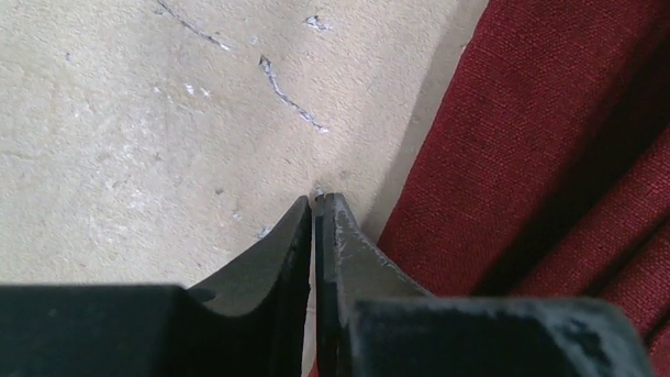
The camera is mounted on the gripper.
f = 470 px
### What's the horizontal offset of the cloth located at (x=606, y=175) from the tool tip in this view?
About 9.0 centimeters to the right, I think.

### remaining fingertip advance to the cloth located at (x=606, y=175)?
Around 0.6 centimeters to go.

